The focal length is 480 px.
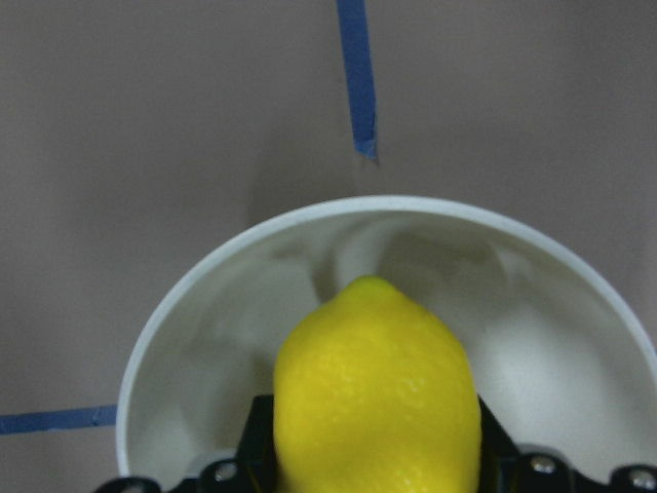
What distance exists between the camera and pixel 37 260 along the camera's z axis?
0.664ft

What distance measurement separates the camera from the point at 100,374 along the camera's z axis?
0.703ft

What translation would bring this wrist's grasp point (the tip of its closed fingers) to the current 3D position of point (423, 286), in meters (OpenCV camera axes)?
(0.025, -0.043, 0.028)

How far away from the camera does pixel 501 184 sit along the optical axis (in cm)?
17.8

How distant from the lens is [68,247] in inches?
7.87

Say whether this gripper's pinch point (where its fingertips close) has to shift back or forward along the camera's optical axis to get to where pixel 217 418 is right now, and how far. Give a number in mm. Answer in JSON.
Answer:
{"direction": "forward", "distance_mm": 22}

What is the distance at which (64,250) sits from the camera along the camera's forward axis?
0.657 ft

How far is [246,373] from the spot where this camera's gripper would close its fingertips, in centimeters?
5.5

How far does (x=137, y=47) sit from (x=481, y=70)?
0.415ft

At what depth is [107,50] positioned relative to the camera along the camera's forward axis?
178 mm

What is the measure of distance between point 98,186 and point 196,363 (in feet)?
0.270

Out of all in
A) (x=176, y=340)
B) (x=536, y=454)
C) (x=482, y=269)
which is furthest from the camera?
(x=482, y=269)

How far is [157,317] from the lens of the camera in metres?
0.155

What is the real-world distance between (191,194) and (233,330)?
56mm

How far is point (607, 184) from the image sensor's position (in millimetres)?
176

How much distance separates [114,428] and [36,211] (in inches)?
4.10

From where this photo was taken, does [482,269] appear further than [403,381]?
Yes

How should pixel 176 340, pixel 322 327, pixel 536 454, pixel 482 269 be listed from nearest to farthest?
1. pixel 536 454
2. pixel 322 327
3. pixel 176 340
4. pixel 482 269

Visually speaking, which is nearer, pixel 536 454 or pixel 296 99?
pixel 536 454

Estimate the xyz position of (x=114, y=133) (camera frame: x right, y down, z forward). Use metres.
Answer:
(-0.084, -0.045, 0.186)

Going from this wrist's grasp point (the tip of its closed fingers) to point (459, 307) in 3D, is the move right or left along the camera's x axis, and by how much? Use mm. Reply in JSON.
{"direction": "right", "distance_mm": 39}

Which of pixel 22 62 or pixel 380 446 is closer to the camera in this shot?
pixel 380 446

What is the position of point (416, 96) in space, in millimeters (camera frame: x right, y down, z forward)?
(31, -55, 173)

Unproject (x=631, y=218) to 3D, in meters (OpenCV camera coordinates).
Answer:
(0.113, -0.011, 0.178)

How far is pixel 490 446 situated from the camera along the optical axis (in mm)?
123

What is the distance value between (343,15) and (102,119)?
0.329 feet

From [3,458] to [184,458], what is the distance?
126 millimetres
